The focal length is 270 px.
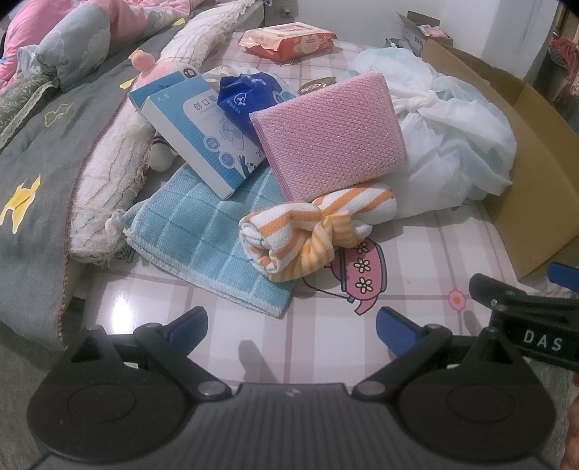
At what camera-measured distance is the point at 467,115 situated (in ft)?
0.61

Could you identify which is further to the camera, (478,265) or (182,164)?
(182,164)

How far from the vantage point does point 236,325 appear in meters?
0.19

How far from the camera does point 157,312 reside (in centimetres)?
18.7

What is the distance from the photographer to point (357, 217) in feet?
0.67

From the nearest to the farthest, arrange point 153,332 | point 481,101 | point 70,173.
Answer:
1. point 153,332
2. point 70,173
3. point 481,101

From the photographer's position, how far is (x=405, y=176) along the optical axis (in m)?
0.21

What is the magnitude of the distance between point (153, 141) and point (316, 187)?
0.17 metres

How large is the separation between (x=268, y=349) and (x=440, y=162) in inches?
8.18

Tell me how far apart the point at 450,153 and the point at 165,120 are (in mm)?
245

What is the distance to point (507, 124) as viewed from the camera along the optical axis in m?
0.19

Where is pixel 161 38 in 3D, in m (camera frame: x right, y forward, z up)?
(-0.304, 0.434, 0.483)

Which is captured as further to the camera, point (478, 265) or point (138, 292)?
point (478, 265)

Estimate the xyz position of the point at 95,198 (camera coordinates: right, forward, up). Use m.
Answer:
(-0.163, 0.178, 0.039)

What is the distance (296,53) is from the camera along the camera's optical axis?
42.4cm

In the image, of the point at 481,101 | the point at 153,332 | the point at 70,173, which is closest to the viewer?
the point at 153,332

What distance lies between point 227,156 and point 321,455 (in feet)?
0.70

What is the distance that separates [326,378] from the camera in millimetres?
172

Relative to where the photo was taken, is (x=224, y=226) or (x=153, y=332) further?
(x=224, y=226)

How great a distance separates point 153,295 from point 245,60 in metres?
0.45

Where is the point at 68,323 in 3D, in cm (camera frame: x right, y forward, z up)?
(-19.1, 16.5, -6.6)

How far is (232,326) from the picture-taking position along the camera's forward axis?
0.614 ft

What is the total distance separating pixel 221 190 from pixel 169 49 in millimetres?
361
